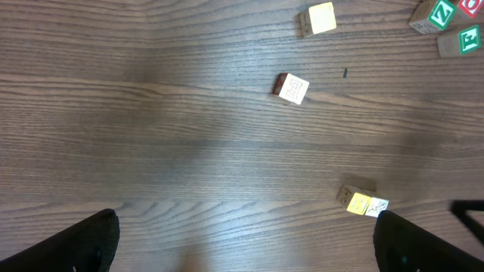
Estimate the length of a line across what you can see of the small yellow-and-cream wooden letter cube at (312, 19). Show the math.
Real size ≈ 4.0 cm
Edges: (301, 23), (334, 14)
Size in the image = sqrt((334 - 301)^2 + (23 - 14)^2) = 34 px
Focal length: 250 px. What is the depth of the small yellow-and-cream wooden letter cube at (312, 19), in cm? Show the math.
Distance from the camera = focal length * real size / size in the image = 250 * 4.0 / 34 = 29.4 cm
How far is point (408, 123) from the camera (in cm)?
36.9
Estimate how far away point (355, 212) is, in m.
0.356
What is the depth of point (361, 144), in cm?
36.6
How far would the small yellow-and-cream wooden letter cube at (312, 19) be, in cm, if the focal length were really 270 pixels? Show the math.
Distance from the camera = focal length * real size / size in the image = 270 * 4.0 / 34 = 31.8 cm
